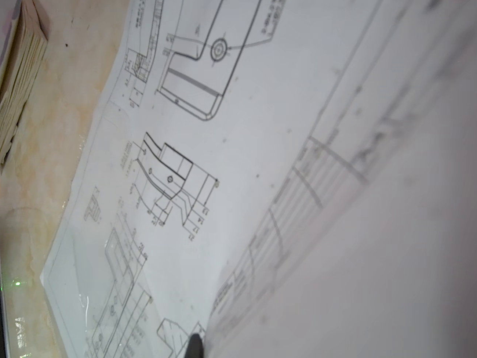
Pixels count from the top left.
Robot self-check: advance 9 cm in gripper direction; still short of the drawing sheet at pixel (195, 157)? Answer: no
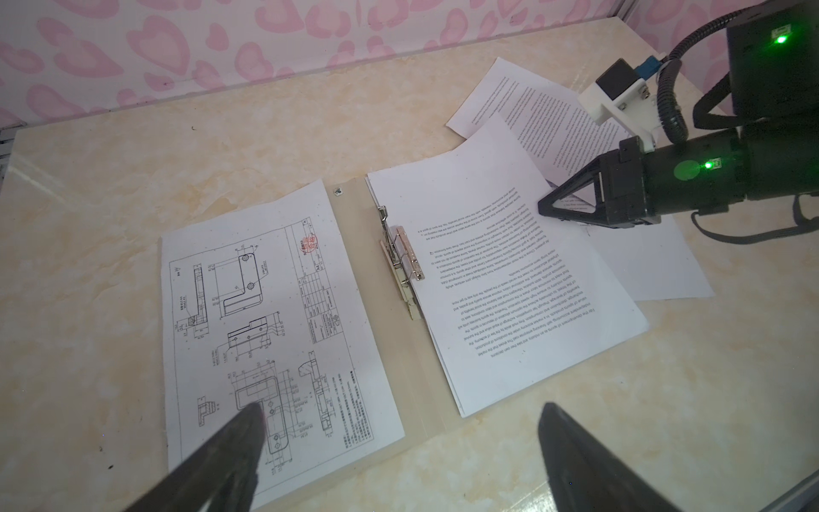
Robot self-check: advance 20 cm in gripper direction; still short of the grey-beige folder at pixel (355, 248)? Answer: yes
